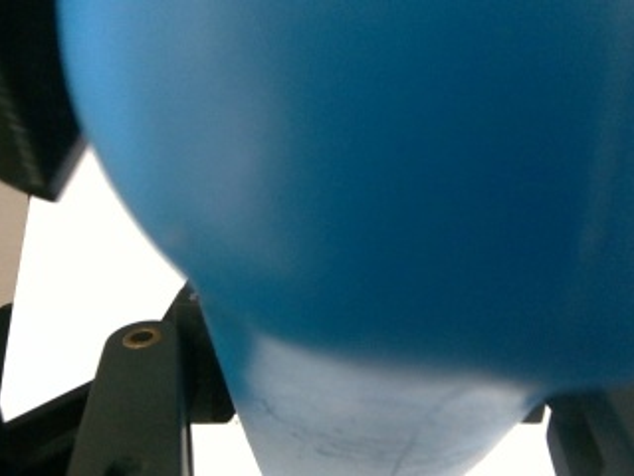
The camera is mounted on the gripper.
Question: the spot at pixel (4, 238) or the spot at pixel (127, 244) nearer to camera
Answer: The spot at pixel (127, 244)

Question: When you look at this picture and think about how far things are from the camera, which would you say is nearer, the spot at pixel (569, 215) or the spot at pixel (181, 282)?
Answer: The spot at pixel (569, 215)

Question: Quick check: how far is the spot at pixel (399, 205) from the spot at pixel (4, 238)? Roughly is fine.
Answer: 1300 mm

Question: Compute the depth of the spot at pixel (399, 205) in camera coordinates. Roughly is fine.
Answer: 41 mm

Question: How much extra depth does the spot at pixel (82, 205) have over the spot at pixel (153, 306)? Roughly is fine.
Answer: 39 mm

